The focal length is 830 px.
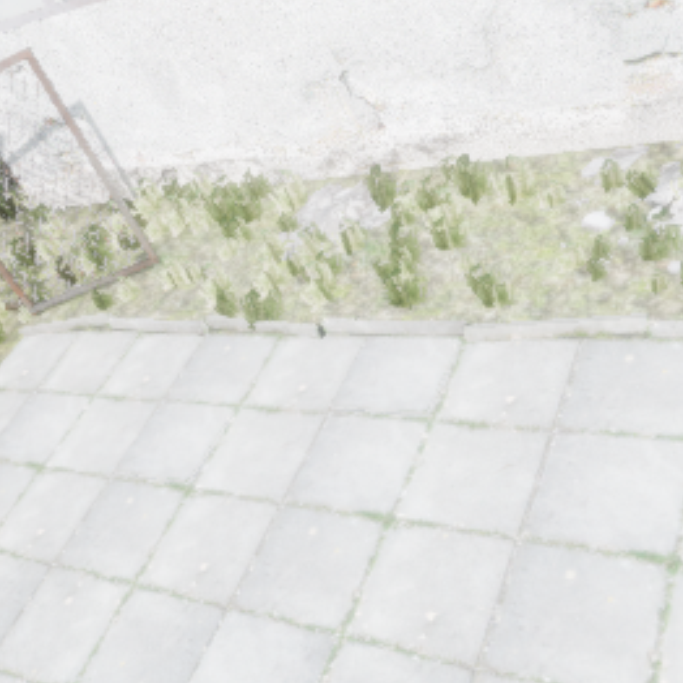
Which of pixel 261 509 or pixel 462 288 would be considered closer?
pixel 261 509

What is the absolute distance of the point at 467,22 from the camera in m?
8.58

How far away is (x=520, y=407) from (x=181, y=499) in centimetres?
303

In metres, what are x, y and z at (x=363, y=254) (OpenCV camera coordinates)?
(0.21, -0.90, 9.13)

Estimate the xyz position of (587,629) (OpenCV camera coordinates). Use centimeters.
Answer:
(151, 181, 517)

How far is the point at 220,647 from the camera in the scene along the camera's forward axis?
5.94 m

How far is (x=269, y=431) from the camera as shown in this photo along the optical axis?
7541 millimetres

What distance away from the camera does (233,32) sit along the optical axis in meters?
9.67

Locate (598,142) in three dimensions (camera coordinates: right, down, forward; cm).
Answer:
(260, -200, 896)

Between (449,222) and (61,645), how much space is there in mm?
5387

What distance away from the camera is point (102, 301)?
10162 mm

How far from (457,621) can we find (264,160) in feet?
23.0

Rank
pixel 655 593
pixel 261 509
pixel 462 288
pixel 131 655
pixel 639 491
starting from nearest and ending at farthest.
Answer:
pixel 655 593, pixel 639 491, pixel 131 655, pixel 261 509, pixel 462 288

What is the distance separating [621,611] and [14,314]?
8.76m

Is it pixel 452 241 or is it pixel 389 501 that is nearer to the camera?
pixel 389 501

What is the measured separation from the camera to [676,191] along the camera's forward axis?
25.7ft

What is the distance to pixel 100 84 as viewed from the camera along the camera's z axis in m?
11.0

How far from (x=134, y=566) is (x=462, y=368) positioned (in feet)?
10.8

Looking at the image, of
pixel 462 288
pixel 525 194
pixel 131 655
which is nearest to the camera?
pixel 131 655

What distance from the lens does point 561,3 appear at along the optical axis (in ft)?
26.7

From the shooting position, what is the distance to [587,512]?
5798 mm

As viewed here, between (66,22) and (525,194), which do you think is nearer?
(525,194)

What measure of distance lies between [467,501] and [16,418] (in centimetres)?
550
